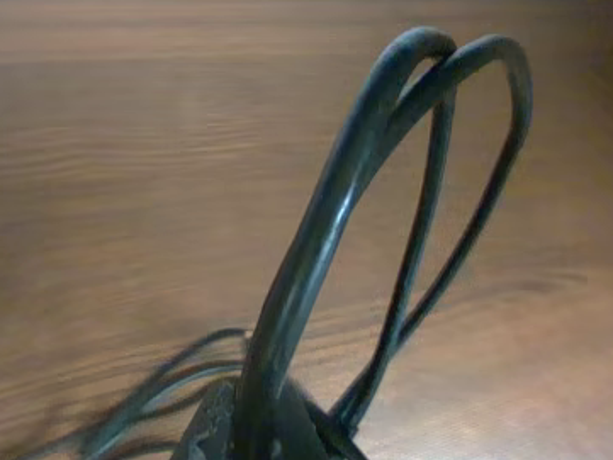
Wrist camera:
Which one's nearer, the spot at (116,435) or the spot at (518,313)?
the spot at (116,435)
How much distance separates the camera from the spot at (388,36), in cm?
58.0 cm
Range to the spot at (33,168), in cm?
36.9 cm
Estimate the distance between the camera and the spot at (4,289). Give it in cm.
33.0 cm
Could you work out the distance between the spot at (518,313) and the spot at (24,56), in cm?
45.7 cm
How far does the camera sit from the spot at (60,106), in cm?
39.6 cm
